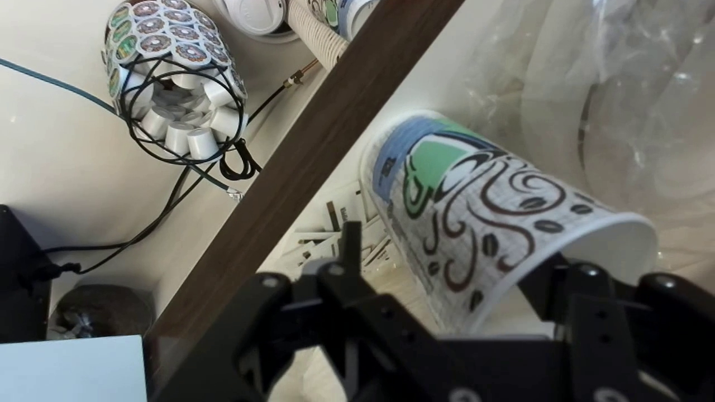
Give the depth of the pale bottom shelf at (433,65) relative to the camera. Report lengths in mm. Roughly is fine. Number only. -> 196
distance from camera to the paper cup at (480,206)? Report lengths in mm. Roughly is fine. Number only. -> 145
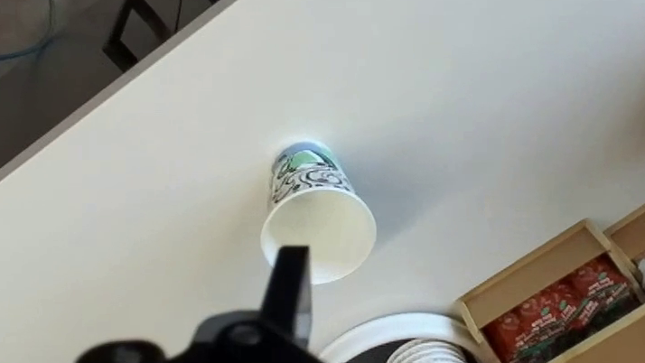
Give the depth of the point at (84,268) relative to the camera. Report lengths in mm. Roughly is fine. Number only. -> 621
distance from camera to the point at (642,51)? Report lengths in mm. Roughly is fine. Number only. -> 589
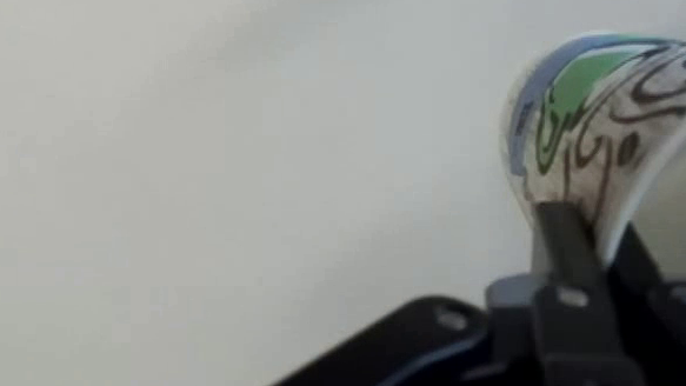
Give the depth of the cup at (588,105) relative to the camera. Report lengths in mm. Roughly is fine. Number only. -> 193
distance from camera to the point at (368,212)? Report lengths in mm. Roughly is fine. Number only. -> 354
